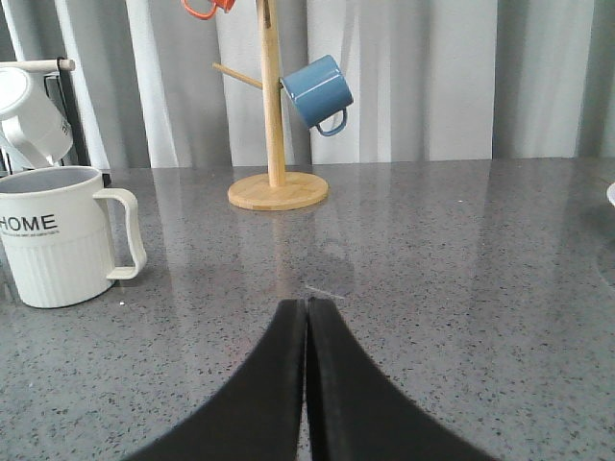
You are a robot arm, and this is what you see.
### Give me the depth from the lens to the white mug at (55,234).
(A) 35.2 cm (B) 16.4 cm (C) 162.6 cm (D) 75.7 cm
(A)

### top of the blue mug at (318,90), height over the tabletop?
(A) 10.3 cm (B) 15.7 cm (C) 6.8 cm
(B)

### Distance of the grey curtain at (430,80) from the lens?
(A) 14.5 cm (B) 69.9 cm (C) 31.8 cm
(B)

